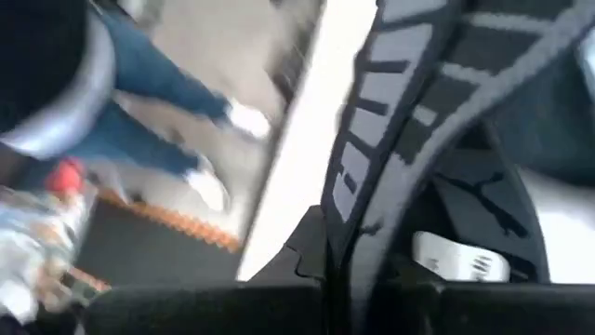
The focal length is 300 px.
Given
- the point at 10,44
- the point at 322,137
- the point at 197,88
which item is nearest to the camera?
the point at 322,137

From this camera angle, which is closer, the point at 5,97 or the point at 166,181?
the point at 5,97

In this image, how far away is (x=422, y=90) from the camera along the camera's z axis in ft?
0.21

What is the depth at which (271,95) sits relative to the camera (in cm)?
143.2

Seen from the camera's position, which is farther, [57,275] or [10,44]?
[57,275]

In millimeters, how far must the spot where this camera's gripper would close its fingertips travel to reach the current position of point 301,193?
277

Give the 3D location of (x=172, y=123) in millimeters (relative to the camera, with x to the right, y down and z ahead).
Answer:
(-682, -245, 1608)

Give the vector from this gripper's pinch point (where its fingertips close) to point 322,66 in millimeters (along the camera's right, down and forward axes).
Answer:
(20, -159, 303)

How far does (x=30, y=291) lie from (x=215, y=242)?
1.24m

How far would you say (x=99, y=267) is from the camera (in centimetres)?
161.6

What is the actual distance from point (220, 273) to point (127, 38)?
3.216ft

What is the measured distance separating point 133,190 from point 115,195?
134 mm

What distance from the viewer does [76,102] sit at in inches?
27.33

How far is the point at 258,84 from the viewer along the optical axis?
1467 mm

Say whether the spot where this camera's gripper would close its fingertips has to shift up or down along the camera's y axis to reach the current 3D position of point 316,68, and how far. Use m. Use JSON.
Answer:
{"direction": "up", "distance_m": 0.157}

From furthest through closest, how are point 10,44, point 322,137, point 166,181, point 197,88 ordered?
point 166,181, point 197,88, point 10,44, point 322,137

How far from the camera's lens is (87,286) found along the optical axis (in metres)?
1.62

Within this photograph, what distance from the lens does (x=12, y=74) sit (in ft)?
1.94

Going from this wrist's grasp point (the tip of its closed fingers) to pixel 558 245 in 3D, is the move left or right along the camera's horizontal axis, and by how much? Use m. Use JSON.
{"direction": "right", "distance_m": 0.224}

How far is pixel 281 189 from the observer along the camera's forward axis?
39.8 centimetres

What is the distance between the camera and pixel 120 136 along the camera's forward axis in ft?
2.85

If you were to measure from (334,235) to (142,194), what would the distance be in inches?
68.37

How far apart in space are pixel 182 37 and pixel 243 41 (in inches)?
16.46

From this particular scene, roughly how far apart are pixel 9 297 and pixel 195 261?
45.03 inches

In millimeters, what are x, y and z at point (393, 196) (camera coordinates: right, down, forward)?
(20, 6, 64)

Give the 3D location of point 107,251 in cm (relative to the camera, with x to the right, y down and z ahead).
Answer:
(-104.1, 44.8, 161.4)
